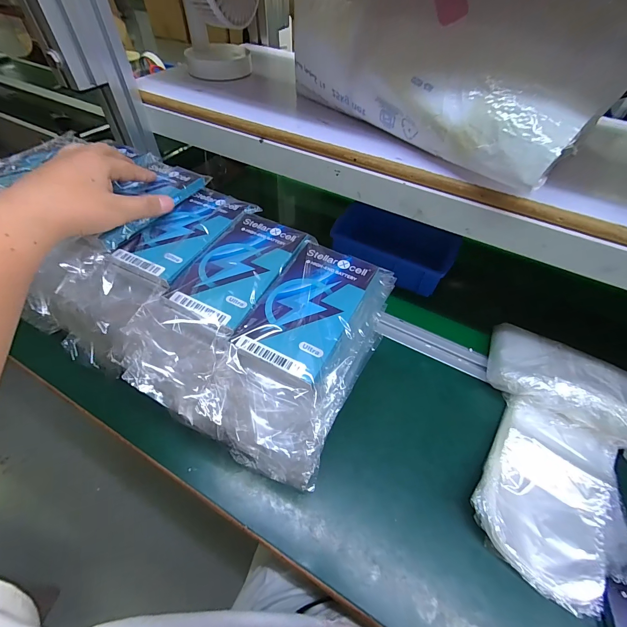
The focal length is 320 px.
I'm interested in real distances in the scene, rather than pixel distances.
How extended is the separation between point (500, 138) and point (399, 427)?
0.327m

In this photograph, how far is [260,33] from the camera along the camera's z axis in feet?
1.958

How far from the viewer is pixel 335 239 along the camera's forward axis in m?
0.538

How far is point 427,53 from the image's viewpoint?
295 millimetres

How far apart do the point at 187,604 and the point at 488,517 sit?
98.2 centimetres

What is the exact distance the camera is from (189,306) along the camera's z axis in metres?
0.273

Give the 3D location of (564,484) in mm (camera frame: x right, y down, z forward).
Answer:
(277, 188, 350)

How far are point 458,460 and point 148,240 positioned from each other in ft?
1.368

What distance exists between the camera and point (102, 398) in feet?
1.292

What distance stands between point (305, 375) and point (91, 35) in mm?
466

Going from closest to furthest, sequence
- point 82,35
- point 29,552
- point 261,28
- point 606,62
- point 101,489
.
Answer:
point 606,62 < point 82,35 < point 261,28 < point 29,552 < point 101,489

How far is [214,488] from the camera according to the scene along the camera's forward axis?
1.190ft

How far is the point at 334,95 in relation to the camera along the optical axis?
38.6 cm

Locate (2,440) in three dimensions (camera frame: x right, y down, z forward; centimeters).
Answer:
(-102.9, 42.0, 105.0)

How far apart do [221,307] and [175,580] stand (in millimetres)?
1052

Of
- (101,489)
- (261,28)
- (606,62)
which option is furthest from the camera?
(101,489)

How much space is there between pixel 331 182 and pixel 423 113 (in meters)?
0.120

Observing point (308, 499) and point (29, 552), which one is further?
point (29, 552)

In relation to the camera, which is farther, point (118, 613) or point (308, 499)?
point (118, 613)

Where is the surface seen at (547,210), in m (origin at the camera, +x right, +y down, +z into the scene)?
(0.220, -0.097, 0.299)

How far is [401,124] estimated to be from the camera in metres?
0.339

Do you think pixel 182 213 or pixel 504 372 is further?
pixel 504 372

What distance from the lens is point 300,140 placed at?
37.2 cm
